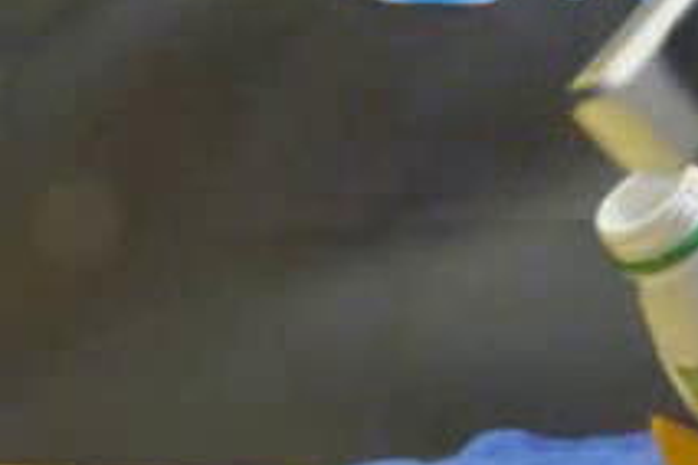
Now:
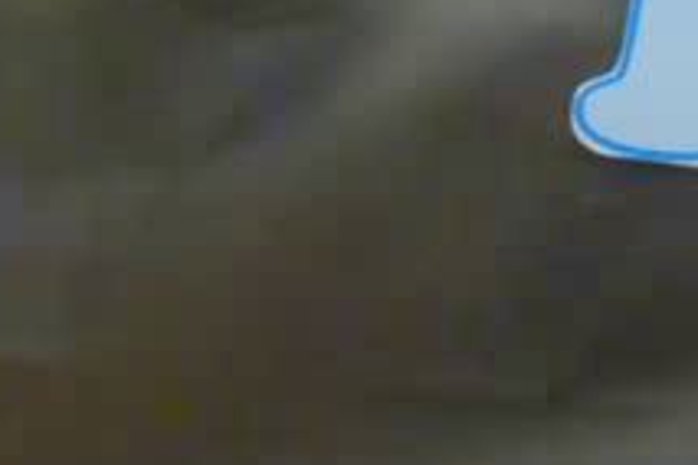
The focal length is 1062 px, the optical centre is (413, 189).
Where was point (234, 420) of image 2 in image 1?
[95, 278]
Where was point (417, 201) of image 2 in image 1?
[228, 64]
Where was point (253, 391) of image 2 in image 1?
[108, 249]
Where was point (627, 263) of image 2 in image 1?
[428, 96]
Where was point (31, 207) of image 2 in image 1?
out of view
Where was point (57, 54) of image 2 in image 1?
out of view
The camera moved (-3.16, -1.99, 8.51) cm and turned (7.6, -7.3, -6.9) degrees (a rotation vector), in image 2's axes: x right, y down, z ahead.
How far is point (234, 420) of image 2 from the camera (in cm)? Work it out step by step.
Match in image 1: (95, 278)
Lens distortion: too large to triangulate
Depth by eye ≈ 65.3 cm
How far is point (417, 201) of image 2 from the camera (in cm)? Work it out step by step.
Match in image 1: (228, 64)
Lens distortion: too large to triangulate
Depth by eye ≈ 67.0 cm
